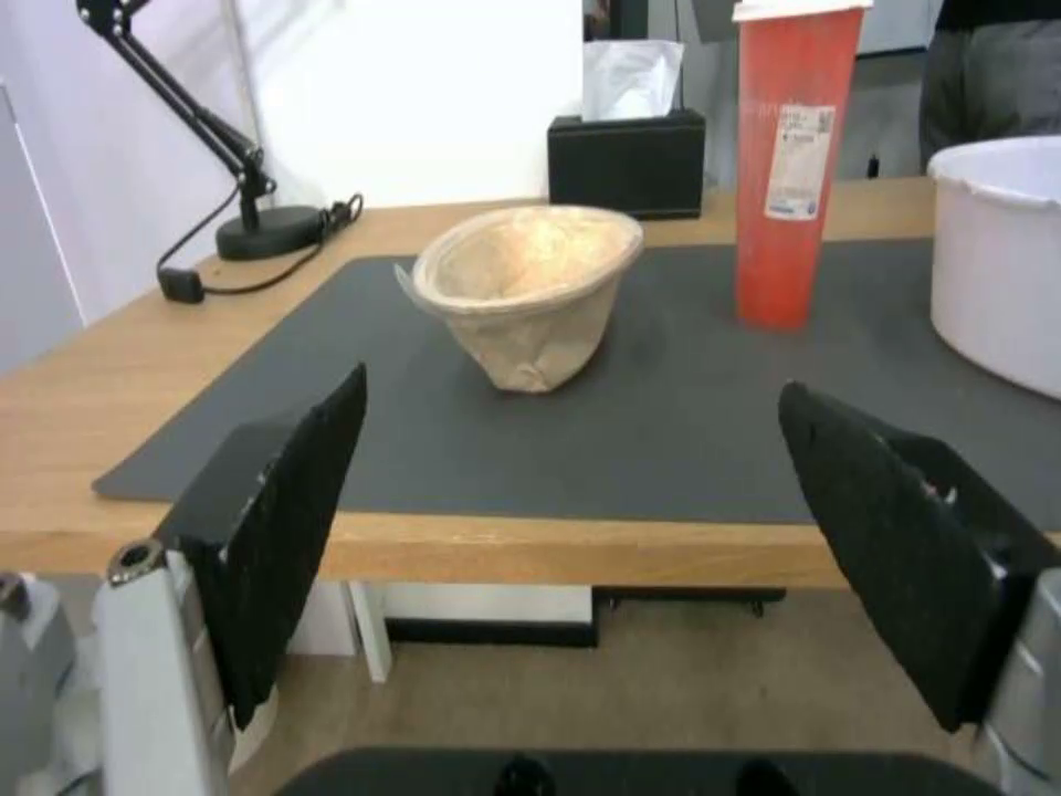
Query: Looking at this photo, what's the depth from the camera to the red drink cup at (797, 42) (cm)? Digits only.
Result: 34
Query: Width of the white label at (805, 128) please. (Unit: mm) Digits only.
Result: 37
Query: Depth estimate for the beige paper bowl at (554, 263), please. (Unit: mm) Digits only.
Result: 452
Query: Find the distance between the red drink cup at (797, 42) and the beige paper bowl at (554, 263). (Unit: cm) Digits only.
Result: 21
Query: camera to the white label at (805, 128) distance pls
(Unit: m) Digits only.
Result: 0.36
